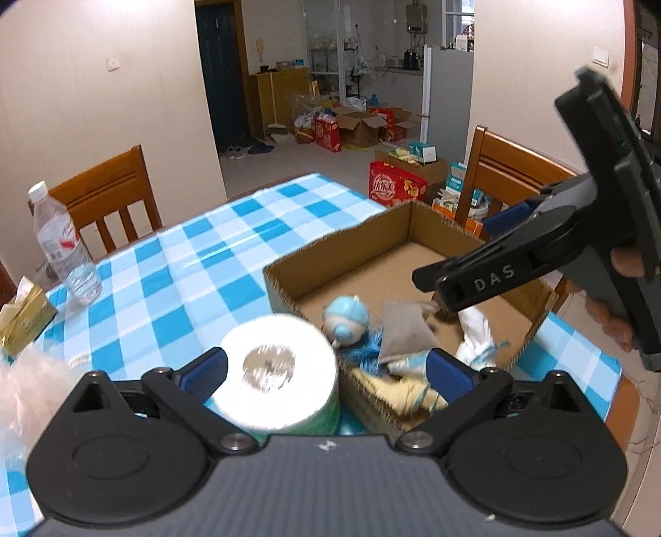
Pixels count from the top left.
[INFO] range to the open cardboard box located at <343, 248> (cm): 38.8
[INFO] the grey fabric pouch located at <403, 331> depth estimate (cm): 29.9
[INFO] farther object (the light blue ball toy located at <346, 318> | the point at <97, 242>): point at <97, 242>
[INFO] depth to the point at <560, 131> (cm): 107.1
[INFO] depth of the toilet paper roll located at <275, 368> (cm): 21.4
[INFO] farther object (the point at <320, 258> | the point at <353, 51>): point at <353, 51>
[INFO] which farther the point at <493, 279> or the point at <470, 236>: point at <470, 236>
